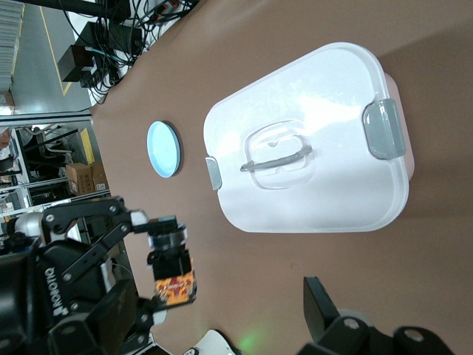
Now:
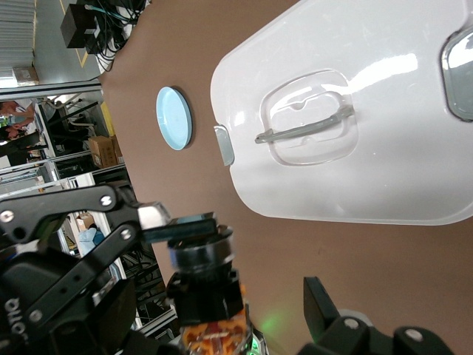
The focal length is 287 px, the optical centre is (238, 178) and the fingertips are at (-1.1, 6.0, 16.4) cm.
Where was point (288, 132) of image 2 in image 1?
[265, 164]
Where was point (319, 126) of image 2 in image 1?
[288, 159]
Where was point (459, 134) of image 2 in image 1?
[377, 167]
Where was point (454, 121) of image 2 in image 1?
[373, 159]
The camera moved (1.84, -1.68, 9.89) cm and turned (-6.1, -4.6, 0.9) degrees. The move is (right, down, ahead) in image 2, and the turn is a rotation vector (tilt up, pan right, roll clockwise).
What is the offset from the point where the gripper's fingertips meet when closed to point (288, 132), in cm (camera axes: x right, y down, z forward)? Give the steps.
Match in image 1: (265, 164)
Lens distortion: small
Without the rotation = (265, 164) rotated by (6.1, 4.6, -0.9) degrees = (288, 132)
Shift in x = 288 - 288 = 0 px, too small to triangulate
Depth by eye ≈ 30.0 cm
Right of the camera = (x - centre x) · depth / focal length = (288 - 238) · 30.0 / 287 = 5.2 cm
Down from the camera = (y - centre y) · depth / focal length = (132 - 178) · 30.0 / 287 = -4.8 cm
Offset = (right, down, depth) - fingertips = (5.2, -4.8, 30.0) - (-1.1, 6.0, 16.4) = (6.3, -10.8, 13.6) cm
Between the fingers? no
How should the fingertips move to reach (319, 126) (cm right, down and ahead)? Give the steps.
Match in image 1: (288, 159)
Lens distortion: small
Without the rotation = (288, 159) rotated by (6.1, 4.6, -0.9) degrees = (312, 126)
Shift in x = 312 - 319 = -7 px, too small to triangulate
Depth by eye ≈ 28.1 cm
Right of the camera = (x - centre x) · depth / focal length = (319 - 238) · 28.1 / 287 = 7.9 cm
Down from the camera = (y - centre y) · depth / focal length = (126 - 178) · 28.1 / 287 = -5.1 cm
Offset = (right, down, depth) - fingertips = (7.9, -5.1, 28.1) - (-1.1, 6.0, 16.4) = (9.0, -11.1, 11.7) cm
Between the fingers? no
